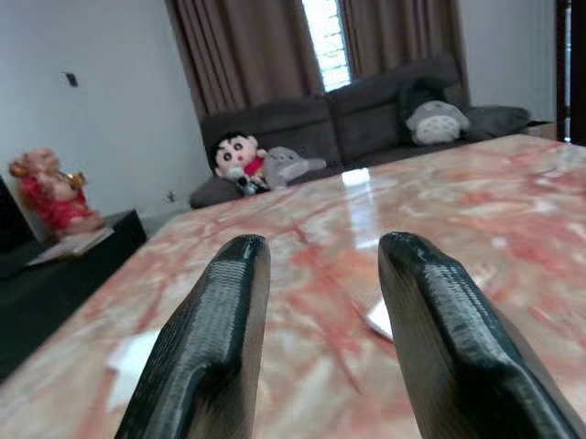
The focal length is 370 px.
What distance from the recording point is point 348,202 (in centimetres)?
71.1

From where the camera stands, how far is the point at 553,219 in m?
0.458

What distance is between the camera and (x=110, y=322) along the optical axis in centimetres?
50.7

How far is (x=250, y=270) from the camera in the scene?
0.074m

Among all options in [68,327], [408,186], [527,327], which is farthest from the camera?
[408,186]

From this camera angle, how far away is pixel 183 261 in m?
0.645

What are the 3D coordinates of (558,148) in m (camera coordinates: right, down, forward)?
(0.511, -0.138, 0.711)

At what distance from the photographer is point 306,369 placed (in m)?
0.328

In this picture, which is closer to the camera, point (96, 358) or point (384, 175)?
point (96, 358)

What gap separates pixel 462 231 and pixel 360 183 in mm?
349

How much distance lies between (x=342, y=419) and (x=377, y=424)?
2.6cm

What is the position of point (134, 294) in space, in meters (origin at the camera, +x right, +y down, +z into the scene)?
(-0.249, 0.115, 0.573)

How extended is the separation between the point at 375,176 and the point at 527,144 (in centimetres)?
33.3

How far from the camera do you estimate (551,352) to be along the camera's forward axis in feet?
0.915

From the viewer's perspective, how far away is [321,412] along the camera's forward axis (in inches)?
11.10

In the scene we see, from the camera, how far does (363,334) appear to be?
35.1 centimetres

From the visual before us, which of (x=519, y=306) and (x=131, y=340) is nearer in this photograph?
(x=519, y=306)

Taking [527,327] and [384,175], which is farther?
[384,175]

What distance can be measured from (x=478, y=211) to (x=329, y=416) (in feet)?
1.252

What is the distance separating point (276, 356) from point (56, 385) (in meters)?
0.254

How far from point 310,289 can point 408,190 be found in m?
0.333

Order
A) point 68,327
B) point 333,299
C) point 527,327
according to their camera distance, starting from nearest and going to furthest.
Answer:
point 527,327, point 333,299, point 68,327

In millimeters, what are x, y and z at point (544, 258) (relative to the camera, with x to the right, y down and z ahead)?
(264, 41, 389)
